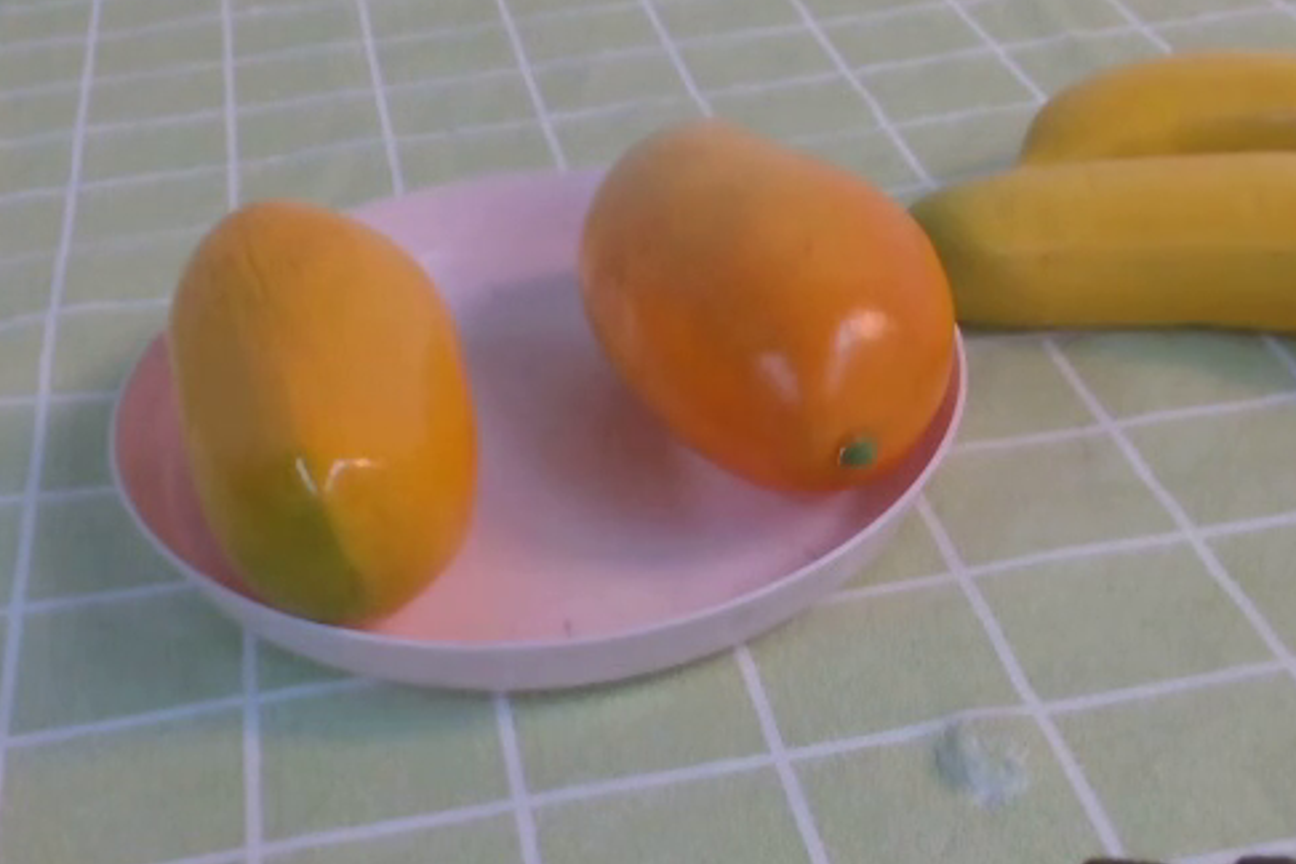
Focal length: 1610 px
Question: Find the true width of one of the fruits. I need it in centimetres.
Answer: 5.6 centimetres

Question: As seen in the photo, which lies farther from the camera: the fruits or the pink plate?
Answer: the pink plate

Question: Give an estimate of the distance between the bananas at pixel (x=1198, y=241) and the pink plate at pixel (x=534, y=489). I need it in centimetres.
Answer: 16.5 centimetres

